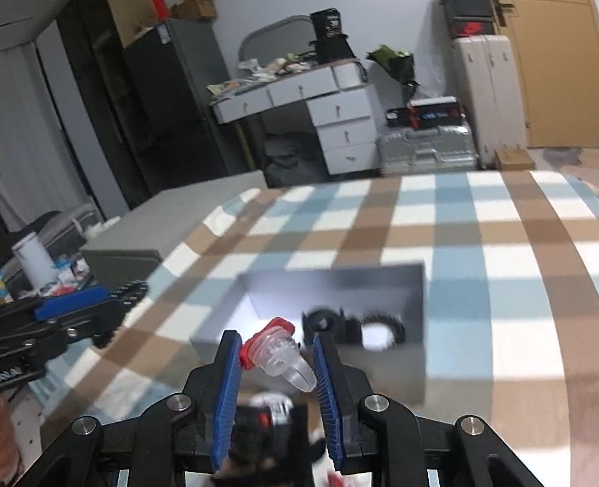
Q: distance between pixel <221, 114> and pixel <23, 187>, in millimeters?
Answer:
Approx. 2258 mm.
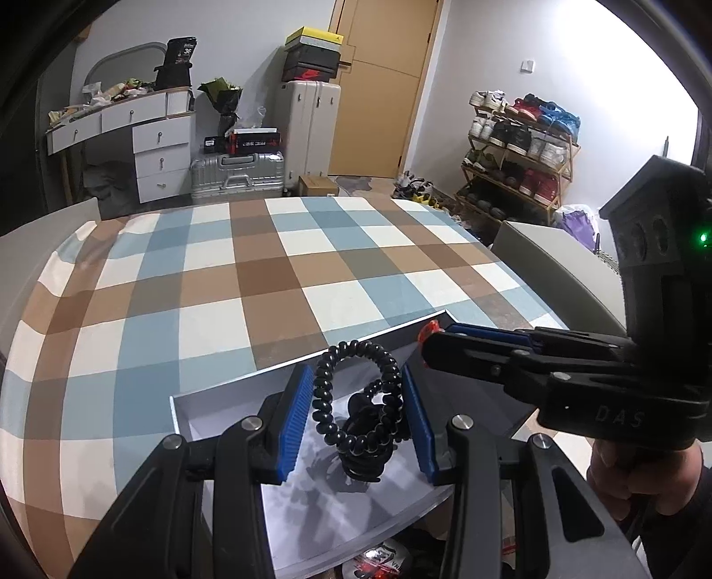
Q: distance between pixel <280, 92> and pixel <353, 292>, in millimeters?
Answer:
Approx. 1699 mm.
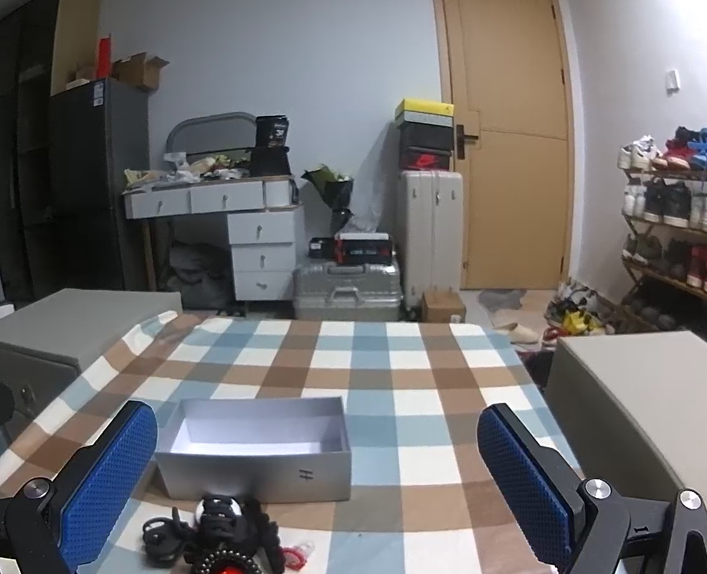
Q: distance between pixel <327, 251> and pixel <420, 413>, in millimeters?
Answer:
Approx. 1355 mm.
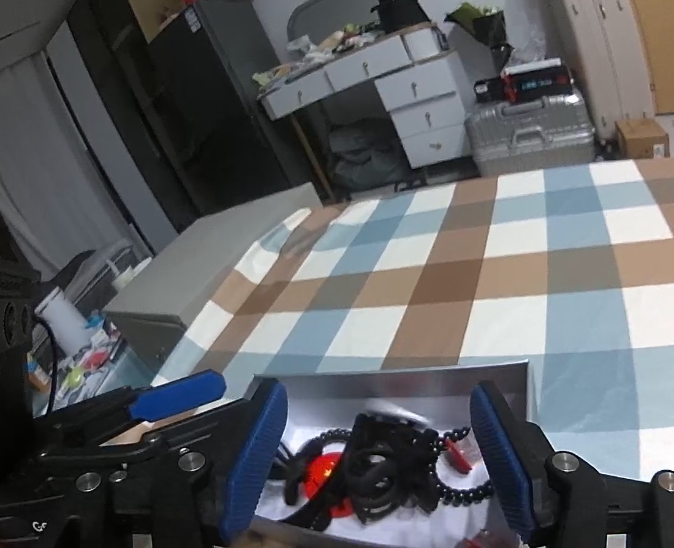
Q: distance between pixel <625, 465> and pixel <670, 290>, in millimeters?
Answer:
Approx. 148 mm.
